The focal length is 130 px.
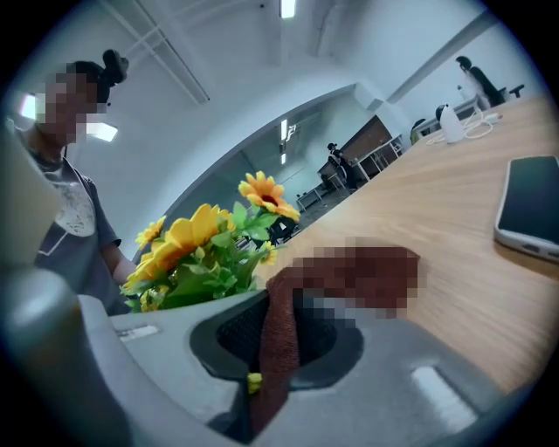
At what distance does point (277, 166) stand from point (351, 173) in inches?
115.72

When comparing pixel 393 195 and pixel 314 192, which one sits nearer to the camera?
pixel 393 195

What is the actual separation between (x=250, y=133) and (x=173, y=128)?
160.9 centimetres

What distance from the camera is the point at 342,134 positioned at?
11.677ft

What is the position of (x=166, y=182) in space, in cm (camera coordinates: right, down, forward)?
(-211.1, -76.9, 192.4)

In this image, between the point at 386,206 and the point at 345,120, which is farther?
the point at 345,120

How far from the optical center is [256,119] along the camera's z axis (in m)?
1.816

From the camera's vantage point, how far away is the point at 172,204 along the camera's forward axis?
199.3cm

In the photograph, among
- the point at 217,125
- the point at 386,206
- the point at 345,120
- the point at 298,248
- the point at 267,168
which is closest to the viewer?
the point at 386,206

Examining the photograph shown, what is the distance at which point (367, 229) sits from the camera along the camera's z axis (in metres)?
0.226

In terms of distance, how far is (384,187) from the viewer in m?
0.333

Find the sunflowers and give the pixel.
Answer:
[205,248]

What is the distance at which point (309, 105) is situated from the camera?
190.3 centimetres

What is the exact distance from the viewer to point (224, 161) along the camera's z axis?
2.045 metres

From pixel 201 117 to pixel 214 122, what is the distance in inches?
13.17

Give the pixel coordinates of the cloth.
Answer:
(280,349)

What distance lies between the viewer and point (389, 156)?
2563mm

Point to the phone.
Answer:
[527, 205]

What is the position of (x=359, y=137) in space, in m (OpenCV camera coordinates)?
(2.288, -2.538, 3.097)

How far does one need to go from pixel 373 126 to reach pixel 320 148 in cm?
265.0
